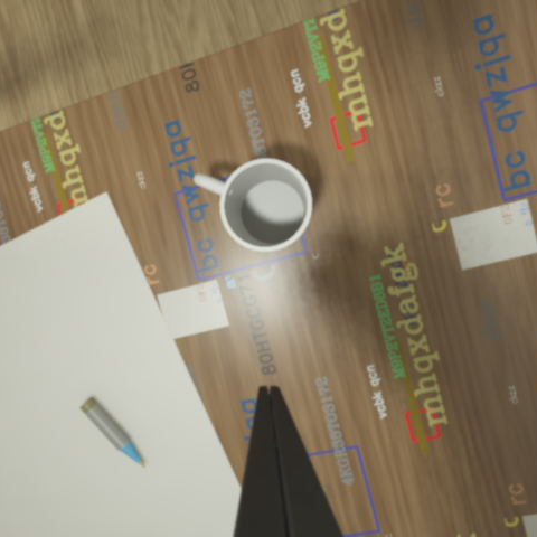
[request] Hey, is the hand aimed at the mug to within about 0.03 meters?
[reply] no
[request] The marker sideways from the fingers: how far?
[reply] 0.147 meters left
[request] Lateral offset direction of the point at column 352, row 235 relative to the TCP: left or right?
[reply] right
[request] How far would the fingers have to move in a straight line to touch the point at column 348, row 225?
[reply] 0.298 meters
